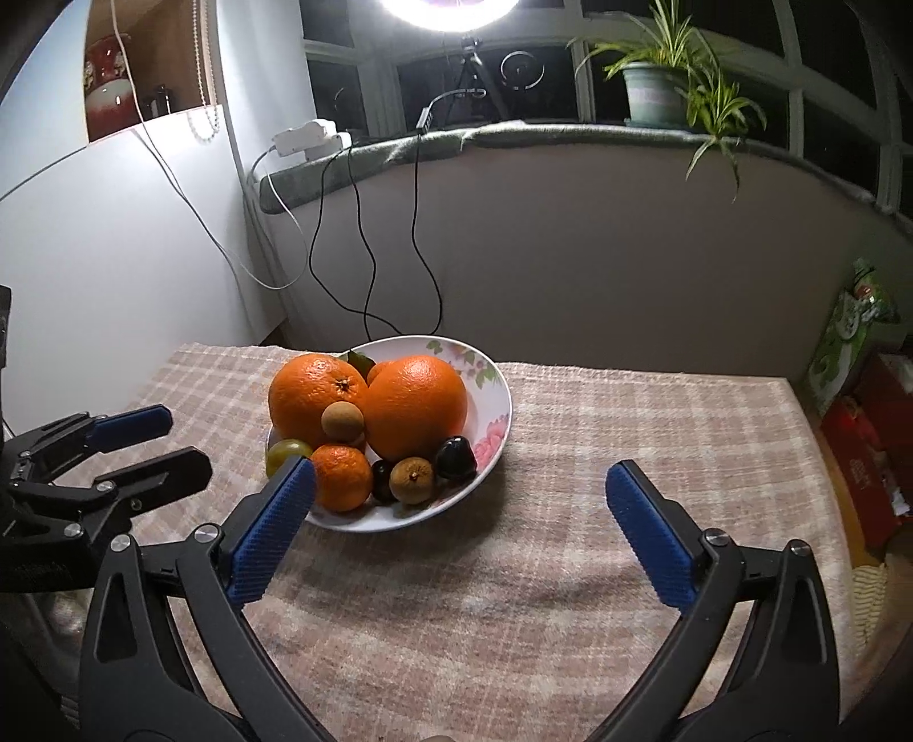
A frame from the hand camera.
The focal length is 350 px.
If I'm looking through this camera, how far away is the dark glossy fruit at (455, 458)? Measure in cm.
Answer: 18.5 cm
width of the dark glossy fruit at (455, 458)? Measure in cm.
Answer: 2.2 cm
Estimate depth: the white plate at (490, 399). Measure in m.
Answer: 0.240 m
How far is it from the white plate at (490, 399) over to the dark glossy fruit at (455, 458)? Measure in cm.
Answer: 6.5 cm
